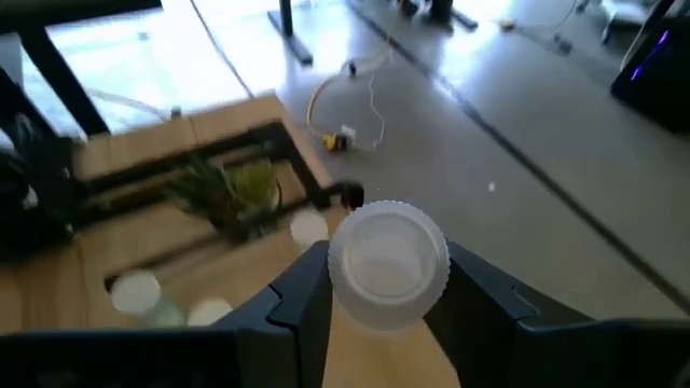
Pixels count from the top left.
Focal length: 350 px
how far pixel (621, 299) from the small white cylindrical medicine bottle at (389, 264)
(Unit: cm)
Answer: 169
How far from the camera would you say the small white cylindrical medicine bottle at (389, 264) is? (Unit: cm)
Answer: 9
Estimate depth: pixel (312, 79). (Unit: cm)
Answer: 213
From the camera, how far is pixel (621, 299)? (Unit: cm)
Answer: 136
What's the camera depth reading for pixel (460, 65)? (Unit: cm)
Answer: 230
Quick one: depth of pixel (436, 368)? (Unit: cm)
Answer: 27
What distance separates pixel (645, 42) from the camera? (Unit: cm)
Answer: 193
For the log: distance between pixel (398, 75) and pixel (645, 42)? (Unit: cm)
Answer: 137
